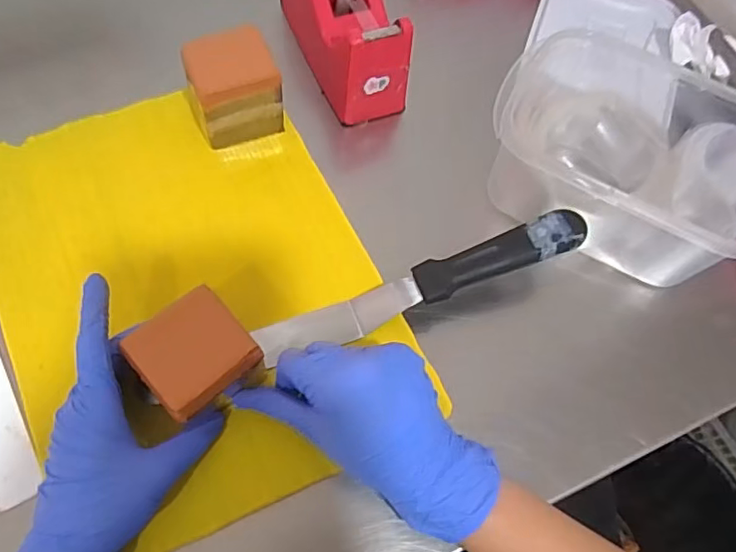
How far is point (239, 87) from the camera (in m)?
0.399
